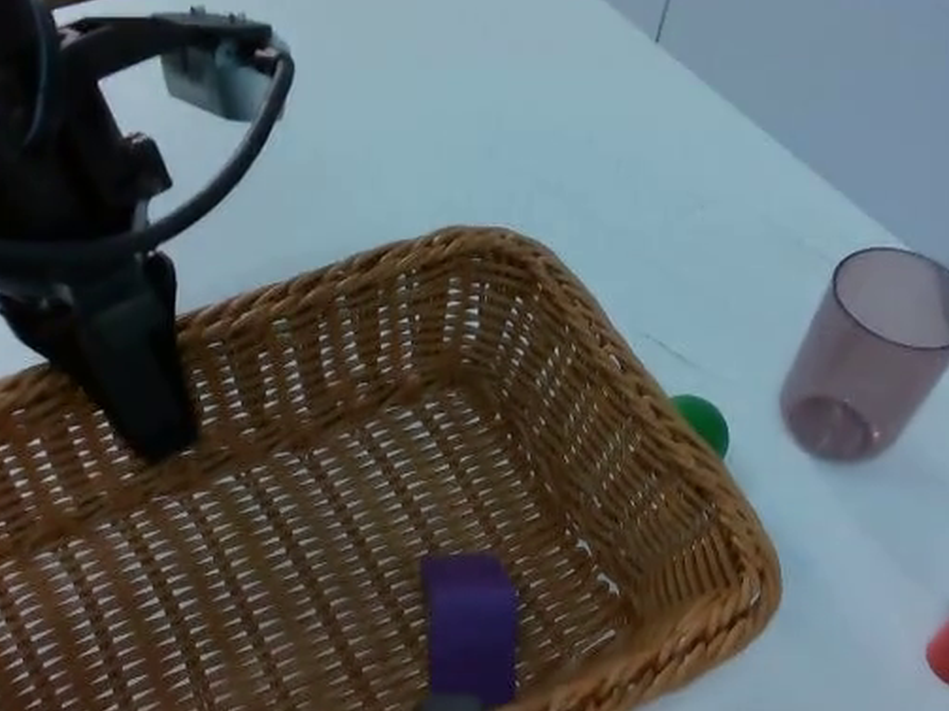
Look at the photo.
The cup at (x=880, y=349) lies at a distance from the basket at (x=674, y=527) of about 6 inches.
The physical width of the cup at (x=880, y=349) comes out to 3 inches.
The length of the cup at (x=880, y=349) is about 4 inches.
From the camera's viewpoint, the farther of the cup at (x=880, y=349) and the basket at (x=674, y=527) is the cup.
